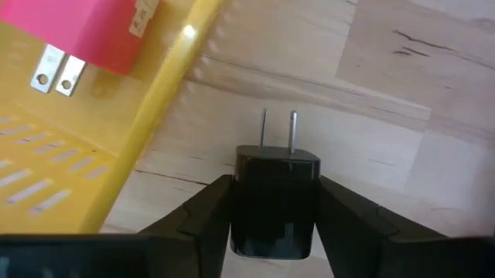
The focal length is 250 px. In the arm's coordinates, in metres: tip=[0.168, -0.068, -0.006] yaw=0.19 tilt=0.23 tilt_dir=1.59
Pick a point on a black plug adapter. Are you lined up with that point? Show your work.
Black plug adapter: at (274, 194)
Spot straight below the gripper: (272, 183)
Gap right in the image ≈ -0.001 m
Gap up in the image ≈ 0.001 m
Image right, in the arm's axes = (cos(yaw), sin(yaw)) = (cos(0.19), sin(0.19)) = (0.982, 0.189)
Image up, in the arm's axes = (-sin(yaw), cos(yaw)) = (-0.189, 0.982)
Move = gap right · image right + gap up · image up = -0.001 · (0.982, 0.189) + 0.001 · (-0.189, 0.982) = (-0.001, 0.001) m
Target = tip + move = (0.168, -0.068) + (-0.001, 0.001) = (0.167, -0.067) m
Length of the move = √((-0.001)² + 0.001²) = 0.001 m
Lined up (within 0.02 m)? 0.001 < 0.02, so yes
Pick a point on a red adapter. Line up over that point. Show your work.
Red adapter: at (101, 23)
Spot straight below the gripper: (272, 183)
Gap right in the image ≈ -0.058 m
Gap up in the image ≈ 0.059 m
Image right, in the arm's axes = (cos(yaw), sin(yaw)) = (cos(0.19), sin(0.19)) = (0.982, 0.189)
Image up, in the arm's axes = (-sin(yaw), cos(yaw)) = (-0.189, 0.982)
Move = gap right · image right + gap up · image up = -0.058 · (0.982, 0.189) + 0.059 · (-0.189, 0.982) = (-0.068, 0.047) m
Target = tip + move = (0.168, -0.068) + (-0.068, 0.047) = (0.100, -0.021) m
Length of the move = √((-0.068)² + 0.047²) = 0.083 m
Lined up before the move (within 0.02 m)? 0.083 ≥ 0.02, so no
